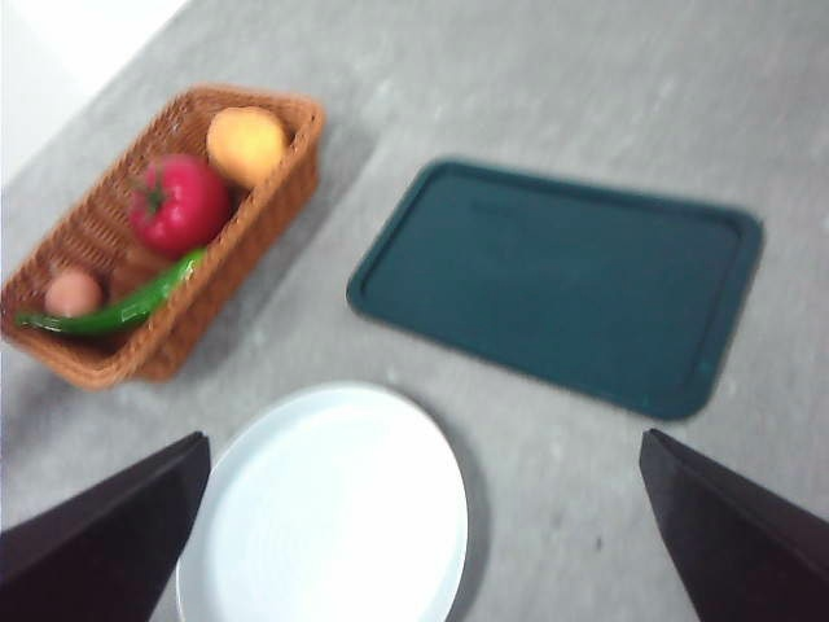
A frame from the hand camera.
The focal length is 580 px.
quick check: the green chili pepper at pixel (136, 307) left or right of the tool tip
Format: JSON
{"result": "left"}
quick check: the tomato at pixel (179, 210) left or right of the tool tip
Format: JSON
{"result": "left"}
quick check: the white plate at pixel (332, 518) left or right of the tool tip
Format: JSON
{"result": "left"}
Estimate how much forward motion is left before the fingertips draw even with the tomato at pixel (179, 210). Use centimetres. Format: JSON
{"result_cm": 36.9}
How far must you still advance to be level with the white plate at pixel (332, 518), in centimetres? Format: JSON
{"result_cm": 18.8}
